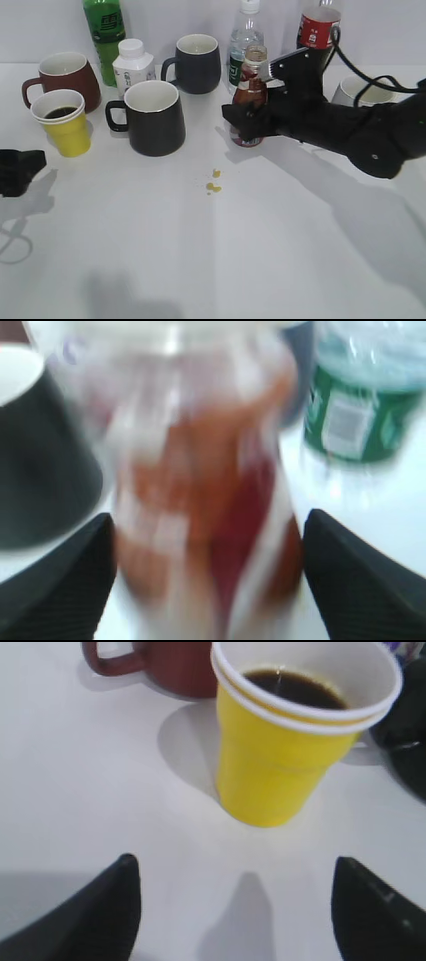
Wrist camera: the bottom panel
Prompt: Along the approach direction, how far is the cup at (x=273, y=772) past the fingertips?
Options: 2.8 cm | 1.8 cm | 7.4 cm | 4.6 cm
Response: 4.6 cm

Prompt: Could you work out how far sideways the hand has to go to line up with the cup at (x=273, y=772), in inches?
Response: Right 0.6 in.

